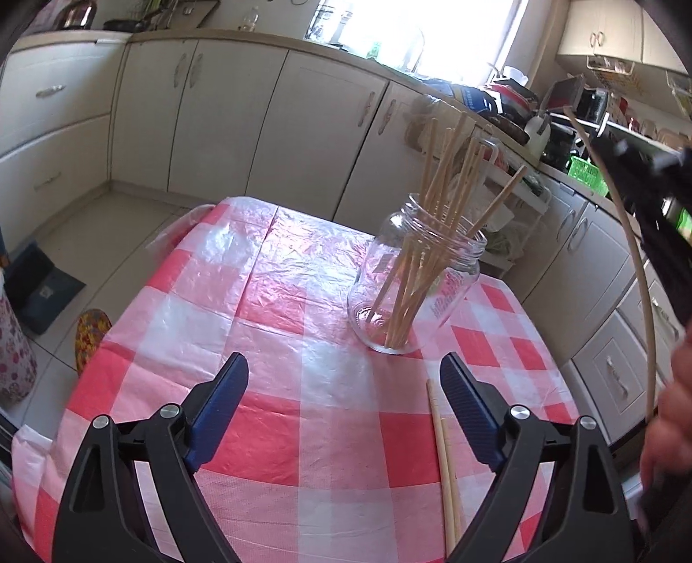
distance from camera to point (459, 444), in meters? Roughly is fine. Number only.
0.17

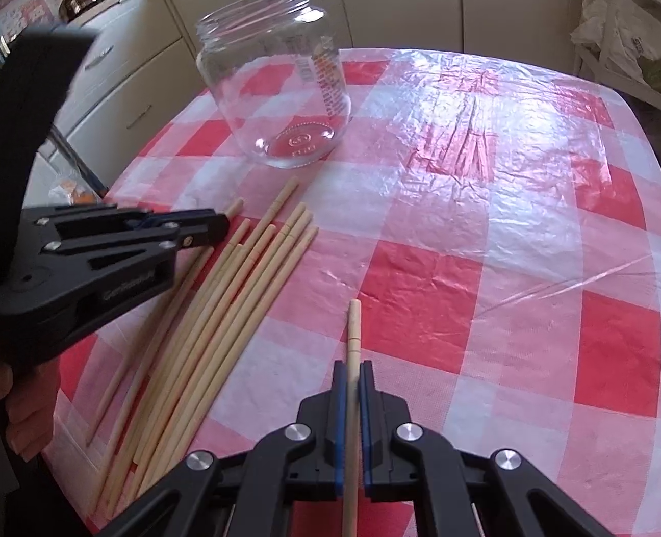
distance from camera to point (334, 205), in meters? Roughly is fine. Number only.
0.18

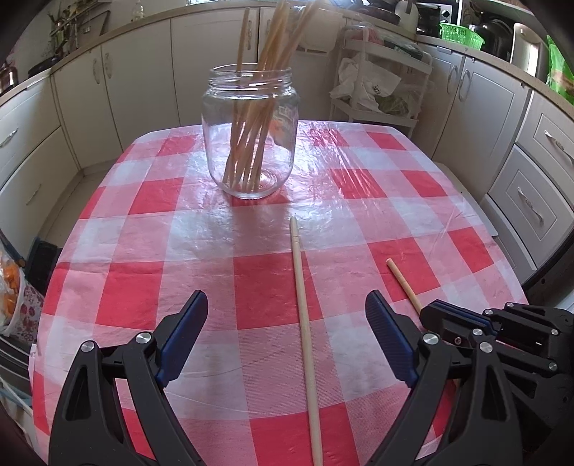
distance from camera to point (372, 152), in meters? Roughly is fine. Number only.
0.29

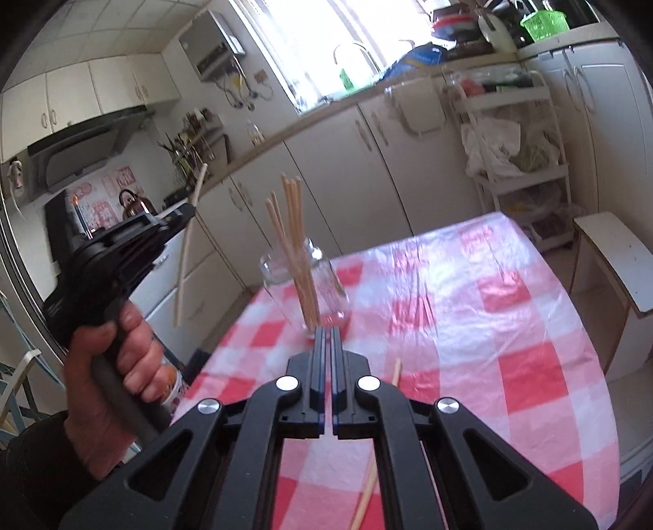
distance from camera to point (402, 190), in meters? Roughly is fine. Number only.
0.98

